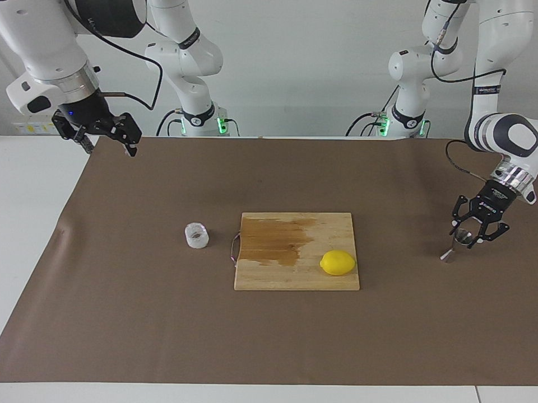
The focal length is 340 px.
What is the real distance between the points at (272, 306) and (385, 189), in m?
0.521
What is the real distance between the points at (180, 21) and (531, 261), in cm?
121.9
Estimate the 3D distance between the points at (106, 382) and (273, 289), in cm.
42.8
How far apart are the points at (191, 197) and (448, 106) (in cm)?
154.5
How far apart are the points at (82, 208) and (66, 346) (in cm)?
41.2
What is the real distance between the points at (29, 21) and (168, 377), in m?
0.721
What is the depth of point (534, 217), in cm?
105.5
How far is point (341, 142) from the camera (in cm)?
124.3
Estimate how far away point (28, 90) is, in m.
0.527
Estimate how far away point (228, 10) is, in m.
1.493
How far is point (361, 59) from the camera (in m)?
1.692
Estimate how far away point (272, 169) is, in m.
1.163
